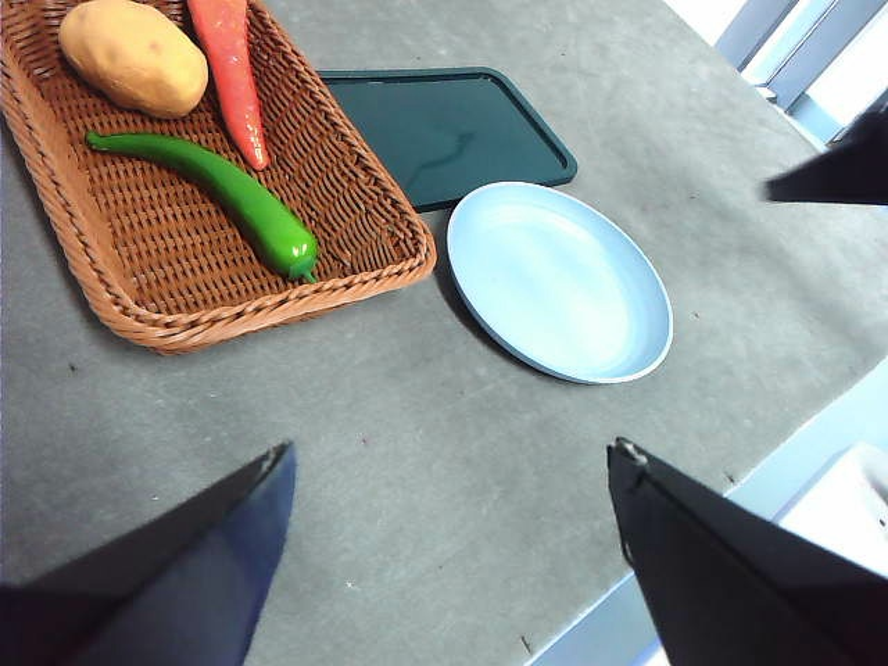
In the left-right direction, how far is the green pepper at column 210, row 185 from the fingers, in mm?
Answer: Left: 154 millimeters
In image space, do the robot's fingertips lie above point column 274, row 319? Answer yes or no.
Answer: No
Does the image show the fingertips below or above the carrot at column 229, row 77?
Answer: Below
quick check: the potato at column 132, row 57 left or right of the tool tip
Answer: Left
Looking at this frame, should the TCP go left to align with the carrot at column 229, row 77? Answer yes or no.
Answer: Yes
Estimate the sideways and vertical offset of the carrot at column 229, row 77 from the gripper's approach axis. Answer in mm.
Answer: Left: 154 millimeters and up: 84 millimeters
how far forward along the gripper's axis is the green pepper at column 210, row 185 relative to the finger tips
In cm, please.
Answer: 29.8 centimeters
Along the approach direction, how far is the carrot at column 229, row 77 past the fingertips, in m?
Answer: 0.360 meters
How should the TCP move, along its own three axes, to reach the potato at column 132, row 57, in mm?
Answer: Left: 197 millimeters, up: 94 millimeters and forward: 315 millimeters
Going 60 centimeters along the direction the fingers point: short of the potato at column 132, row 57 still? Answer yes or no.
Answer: No
